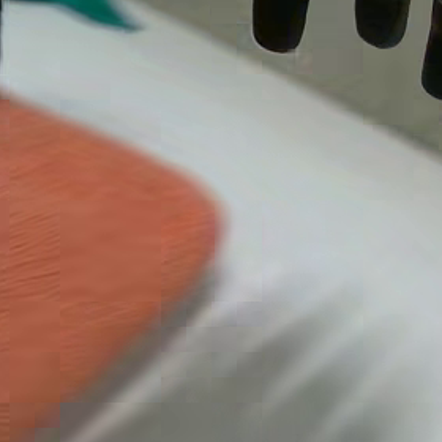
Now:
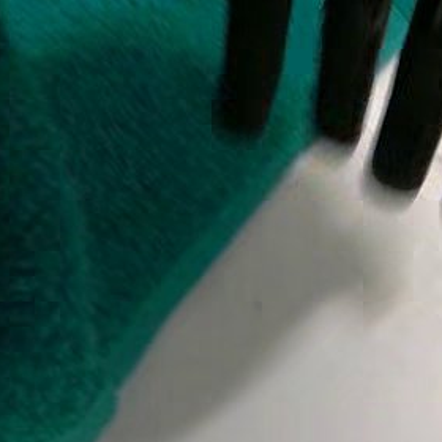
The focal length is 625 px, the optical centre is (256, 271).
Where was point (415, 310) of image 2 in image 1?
out of view
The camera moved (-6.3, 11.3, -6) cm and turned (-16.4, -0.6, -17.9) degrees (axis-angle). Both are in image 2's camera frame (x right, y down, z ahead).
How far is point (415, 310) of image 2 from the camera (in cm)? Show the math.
In image 1: out of view, so can't triangulate
Estimated depth ≈ 19.1 cm
